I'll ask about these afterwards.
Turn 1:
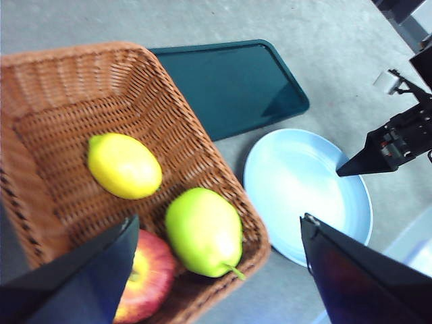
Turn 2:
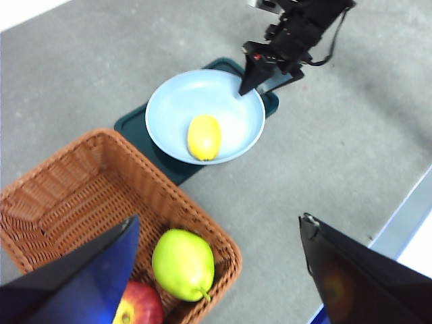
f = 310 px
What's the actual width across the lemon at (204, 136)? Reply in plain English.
Probably around 0.054 m.

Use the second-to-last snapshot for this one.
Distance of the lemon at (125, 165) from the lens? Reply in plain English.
It's roughly 0.291 m from the lens.

